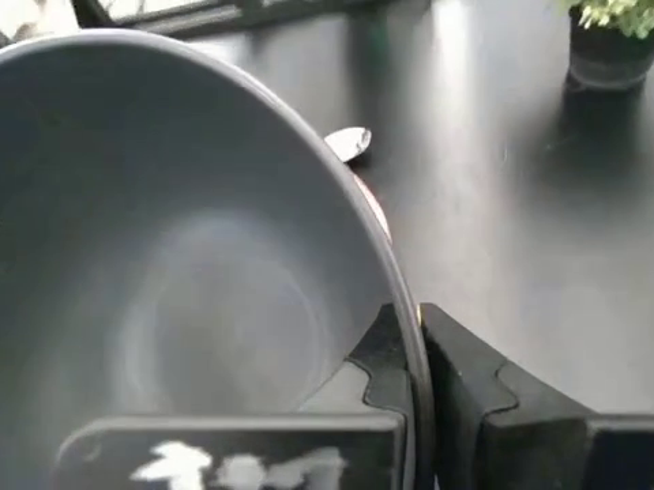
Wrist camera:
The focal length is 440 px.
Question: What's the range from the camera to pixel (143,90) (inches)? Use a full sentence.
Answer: Measured from the camera, pixel (143,90) is 4.4 inches away.

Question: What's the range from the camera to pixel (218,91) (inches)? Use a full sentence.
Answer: Measured from the camera, pixel (218,91) is 4.1 inches away.

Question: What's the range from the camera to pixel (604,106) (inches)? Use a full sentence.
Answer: Measured from the camera, pixel (604,106) is 13.7 inches away.

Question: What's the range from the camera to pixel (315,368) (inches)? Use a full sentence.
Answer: Measured from the camera, pixel (315,368) is 5.2 inches away.

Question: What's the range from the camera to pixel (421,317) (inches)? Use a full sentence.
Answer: Measured from the camera, pixel (421,317) is 3.7 inches away.

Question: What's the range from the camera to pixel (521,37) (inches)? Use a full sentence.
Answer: Measured from the camera, pixel (521,37) is 16.7 inches away.

